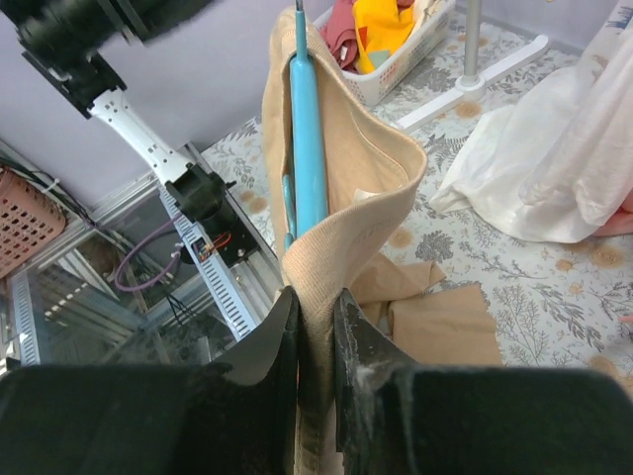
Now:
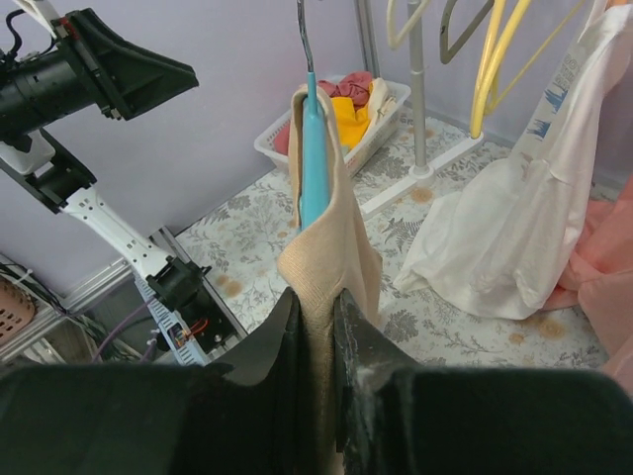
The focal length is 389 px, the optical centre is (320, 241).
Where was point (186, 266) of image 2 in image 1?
[208, 177]
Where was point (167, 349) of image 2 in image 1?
[190, 262]
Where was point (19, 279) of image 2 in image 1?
[47, 188]
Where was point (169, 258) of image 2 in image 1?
[189, 165]
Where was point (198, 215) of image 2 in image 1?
[225, 130]
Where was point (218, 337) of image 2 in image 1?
[240, 252]
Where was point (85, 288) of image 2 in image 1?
[113, 202]
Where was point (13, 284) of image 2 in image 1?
[42, 193]
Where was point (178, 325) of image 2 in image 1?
[202, 239]
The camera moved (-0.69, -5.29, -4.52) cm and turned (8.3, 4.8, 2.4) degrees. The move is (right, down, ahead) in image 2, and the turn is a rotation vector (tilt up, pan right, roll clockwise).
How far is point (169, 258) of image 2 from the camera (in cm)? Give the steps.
Match in image 1: (189, 165)
Lens distortion: small
Corrected for the turn = (189, 165) rotated by (-8.3, -4.8, -2.4) degrees = (152, 227)
Disparity in y = 227 - 258 = -31 px
Pixels from centre = 227 - 241 = -14 px
Depth = (focal length · move down - pixels from centre · move ahead) / disparity = (389 · (-5.29) - (-14) · (-4.52)) / (-31) = (-2057.81 - 63.28) / (-31) = -2121.09 / (-31) = 68.4 cm
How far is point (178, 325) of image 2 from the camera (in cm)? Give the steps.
Match in image 1: (202, 239)
Lens distortion: small
Corrected for the turn = (202, 239) rotated by (-8.3, -4.8, -2.4) degrees = (165, 302)
Disparity in y = 302 - 325 = -23 px
Pixels from centre = 302 - 241 = 61 px
Depth = (focal length · move down - pixels from centre · move ahead) / disparity = (389 · (-5.29) - 61 · (-4.52)) / (-23) = (-2057.81 - (-275.72)) / (-23) = -1782.09 / (-23) = 77.5 cm
